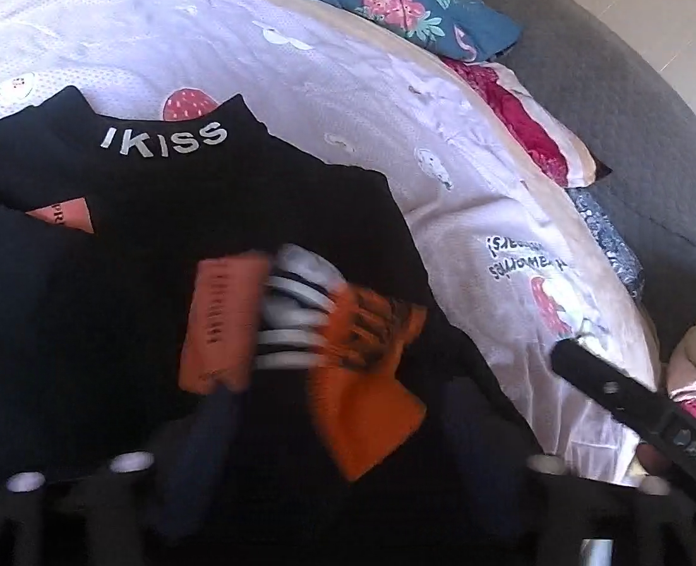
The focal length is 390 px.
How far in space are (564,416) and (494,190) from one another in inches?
14.55

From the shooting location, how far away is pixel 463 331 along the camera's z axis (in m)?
0.28

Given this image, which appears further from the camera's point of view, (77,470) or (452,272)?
(452,272)

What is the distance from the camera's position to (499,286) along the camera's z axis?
39.9cm

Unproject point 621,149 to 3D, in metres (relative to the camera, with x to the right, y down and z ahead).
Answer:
(0.972, -0.477, 1.069)

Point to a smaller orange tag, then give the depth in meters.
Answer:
(64, 215), 0.160 meters

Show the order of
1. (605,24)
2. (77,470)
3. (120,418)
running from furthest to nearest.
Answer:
(605,24) → (120,418) → (77,470)

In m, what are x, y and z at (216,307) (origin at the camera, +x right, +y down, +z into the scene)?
(-0.065, 0.012, 0.185)

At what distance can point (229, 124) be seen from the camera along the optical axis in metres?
0.26

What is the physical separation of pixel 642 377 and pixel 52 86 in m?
0.96

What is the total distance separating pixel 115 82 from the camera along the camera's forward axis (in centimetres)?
23.9

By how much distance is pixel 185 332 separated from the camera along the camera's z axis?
170 millimetres

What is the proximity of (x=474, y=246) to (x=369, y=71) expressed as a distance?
31.2cm

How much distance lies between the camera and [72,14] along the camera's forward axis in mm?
244

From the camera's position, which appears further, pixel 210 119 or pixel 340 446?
pixel 210 119

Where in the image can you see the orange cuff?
[364, 395]

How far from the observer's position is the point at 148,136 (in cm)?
21.9

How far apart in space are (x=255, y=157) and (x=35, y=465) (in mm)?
239

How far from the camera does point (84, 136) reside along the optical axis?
0.19 meters
